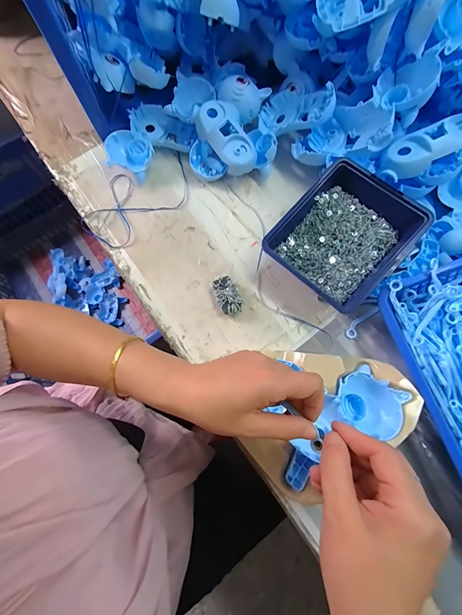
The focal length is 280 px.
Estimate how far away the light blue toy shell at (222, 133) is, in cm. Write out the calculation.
Endpoints: (207, 101), (242, 174)
Physical size ≈ 12.4 cm
Size in the image = √((242 - 207)² + (174 - 101)²) = 81 px
Distance = focal length × physical size / size in the image = 280 × 12.4 / 81 = 42.9 cm
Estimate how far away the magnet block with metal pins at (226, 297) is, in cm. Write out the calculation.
Endpoints: (219, 276), (234, 314)
Physical size ≈ 5.7 cm
Size in the image = √((234 - 219)² + (314 - 276)²) = 41 px
Distance = focal length × physical size / size in the image = 280 × 5.7 / 41 = 38.9 cm
